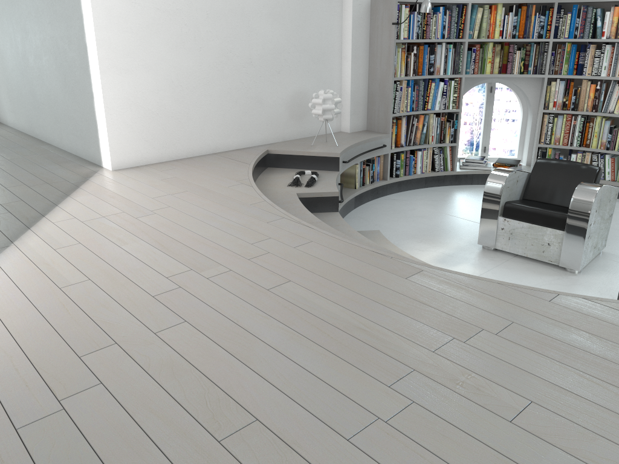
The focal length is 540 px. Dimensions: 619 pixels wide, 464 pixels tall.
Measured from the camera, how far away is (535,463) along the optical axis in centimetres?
137

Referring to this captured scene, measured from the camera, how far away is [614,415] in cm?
155

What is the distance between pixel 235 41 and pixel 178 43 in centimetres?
57

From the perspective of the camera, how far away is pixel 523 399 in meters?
1.62

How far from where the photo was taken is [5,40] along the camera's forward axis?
568cm

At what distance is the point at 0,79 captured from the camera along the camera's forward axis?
6175mm

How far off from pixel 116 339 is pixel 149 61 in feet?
9.66

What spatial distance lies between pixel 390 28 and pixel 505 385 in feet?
14.8

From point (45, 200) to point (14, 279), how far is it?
1268 mm

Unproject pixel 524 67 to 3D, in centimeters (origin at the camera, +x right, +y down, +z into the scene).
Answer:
(241, -167, 601)

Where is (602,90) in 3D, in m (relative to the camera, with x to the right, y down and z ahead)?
(3.15, -1.35, 5.76)

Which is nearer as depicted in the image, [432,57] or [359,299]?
[359,299]

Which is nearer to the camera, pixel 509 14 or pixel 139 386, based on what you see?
pixel 139 386

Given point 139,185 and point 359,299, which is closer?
point 359,299

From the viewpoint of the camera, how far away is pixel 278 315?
6.87 ft

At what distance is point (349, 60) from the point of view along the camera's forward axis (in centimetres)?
562

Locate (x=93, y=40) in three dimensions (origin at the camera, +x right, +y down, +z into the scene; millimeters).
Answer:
(-1609, -1305, 3990)

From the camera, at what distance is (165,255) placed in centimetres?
265

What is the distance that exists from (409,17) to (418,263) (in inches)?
151

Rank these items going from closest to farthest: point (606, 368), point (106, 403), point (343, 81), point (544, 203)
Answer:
point (106, 403), point (606, 368), point (544, 203), point (343, 81)

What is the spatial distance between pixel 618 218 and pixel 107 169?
4.77m

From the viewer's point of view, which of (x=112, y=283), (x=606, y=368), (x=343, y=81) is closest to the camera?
(x=606, y=368)

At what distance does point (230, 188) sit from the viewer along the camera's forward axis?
380cm
